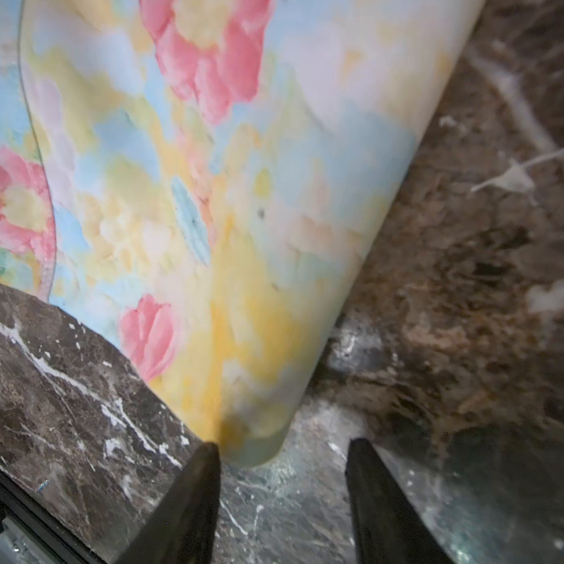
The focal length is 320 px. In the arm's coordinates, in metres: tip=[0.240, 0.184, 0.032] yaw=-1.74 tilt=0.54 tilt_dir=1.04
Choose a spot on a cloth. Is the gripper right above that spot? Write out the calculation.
Cloth: pixel (149, 154)
Where the gripper would land: (310, 414)
Offset right in the image ≈ -0.056 m
Offset up in the image ≈ 0.081 m
Image right, in the arm's axes = (cos(yaw), sin(yaw)) = (cos(-1.74), sin(-1.74)) = (-0.168, -0.986)
Image up, in the arm's axes = (-sin(yaw), cos(yaw)) = (0.986, -0.168)
Move = offset right × image right + offset up × image up = -0.056 × (-0.168, -0.986) + 0.081 × (0.986, -0.168) = (0.089, 0.042) m
Target = tip + move = (0.240, 0.184) + (0.089, 0.042) = (0.329, 0.226) m
Distance to move = √(0.089² + 0.042²) = 0.098 m
Lined up (within 0.02 m)? 0.098 ≥ 0.02, so no
